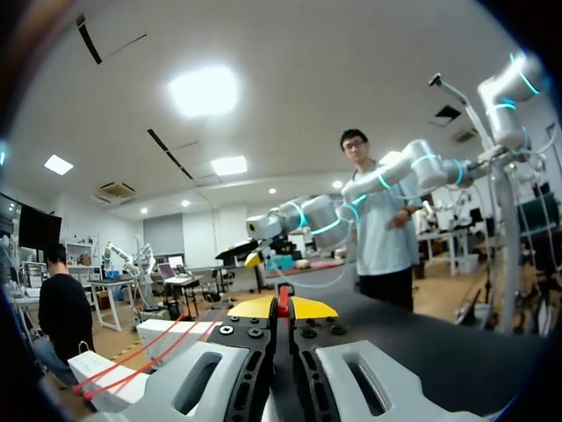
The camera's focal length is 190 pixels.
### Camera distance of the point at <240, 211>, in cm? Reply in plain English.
Seen from the camera, the point at <240, 211> lies at a depth of 489.4 centimetres.

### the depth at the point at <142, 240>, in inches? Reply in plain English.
The range from the camera to the point at <142, 240> is 184.3 inches.

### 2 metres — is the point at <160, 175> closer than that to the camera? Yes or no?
no

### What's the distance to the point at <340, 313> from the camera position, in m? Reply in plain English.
From where the picture was taken, the point at <340, 313> is about 0.543 metres away.

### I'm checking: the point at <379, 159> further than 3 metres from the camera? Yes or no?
yes

